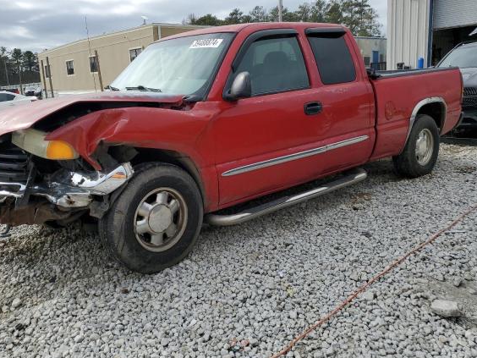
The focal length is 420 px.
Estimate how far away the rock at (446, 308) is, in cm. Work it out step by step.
Edge pixels: (430, 306), (462, 311)
True span: about 19.5 cm
Apparent span = sqrt((462 - 430)^2 + (311 - 306)^2) = 32 px
Distance from the camera = focal length * true span / apparent span = 420 * 19.5 / 32 = 255.9 cm
